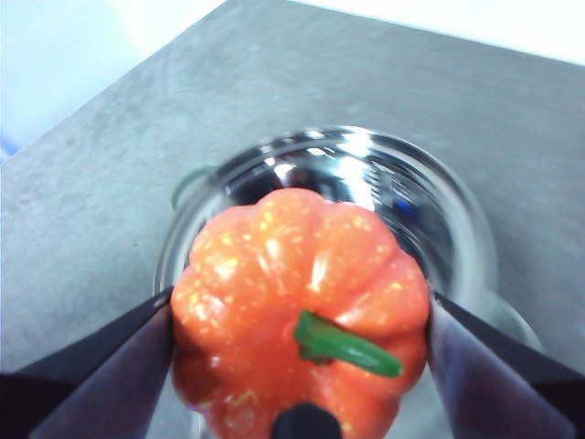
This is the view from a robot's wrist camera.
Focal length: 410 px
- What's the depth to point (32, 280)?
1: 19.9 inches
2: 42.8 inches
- 1: 19.9 inches
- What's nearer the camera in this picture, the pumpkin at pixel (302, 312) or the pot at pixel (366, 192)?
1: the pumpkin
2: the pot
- 1: the pumpkin
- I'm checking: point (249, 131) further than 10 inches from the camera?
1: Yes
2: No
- 1: Yes
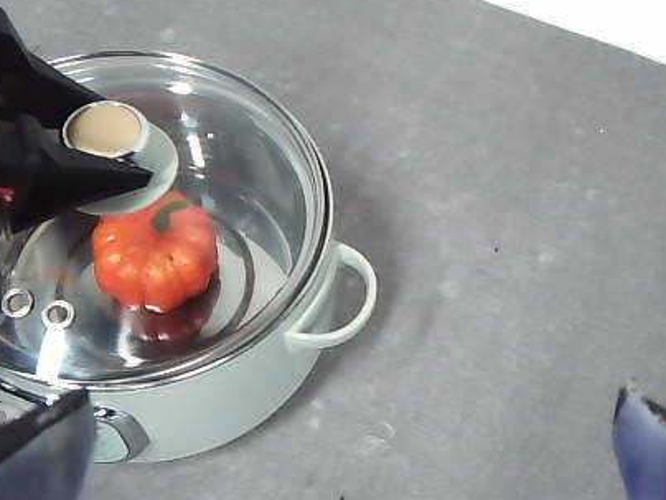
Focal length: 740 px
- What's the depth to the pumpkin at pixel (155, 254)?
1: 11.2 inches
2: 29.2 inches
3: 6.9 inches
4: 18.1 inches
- 4: 18.1 inches
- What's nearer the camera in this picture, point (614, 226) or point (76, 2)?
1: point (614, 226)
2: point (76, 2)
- 1: point (614, 226)
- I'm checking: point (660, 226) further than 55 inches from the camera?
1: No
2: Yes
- 1: No
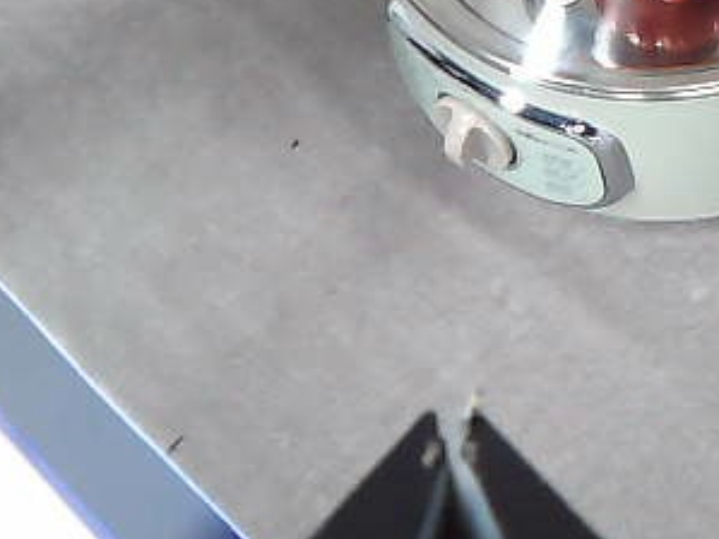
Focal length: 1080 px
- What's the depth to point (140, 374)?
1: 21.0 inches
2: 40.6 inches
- 1: 21.0 inches
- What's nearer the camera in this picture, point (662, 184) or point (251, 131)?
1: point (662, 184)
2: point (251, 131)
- 1: point (662, 184)
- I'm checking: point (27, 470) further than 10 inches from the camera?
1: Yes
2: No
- 1: Yes
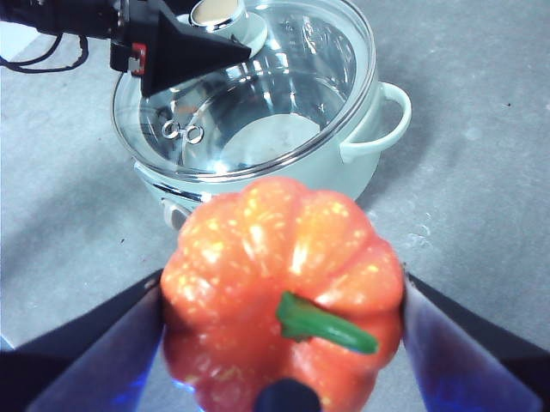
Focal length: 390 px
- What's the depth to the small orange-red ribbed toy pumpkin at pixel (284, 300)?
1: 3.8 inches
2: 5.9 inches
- 1: 3.8 inches
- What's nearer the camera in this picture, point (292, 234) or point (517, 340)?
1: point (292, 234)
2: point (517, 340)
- 2: point (517, 340)
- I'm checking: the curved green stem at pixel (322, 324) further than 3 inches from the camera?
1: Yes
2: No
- 1: Yes
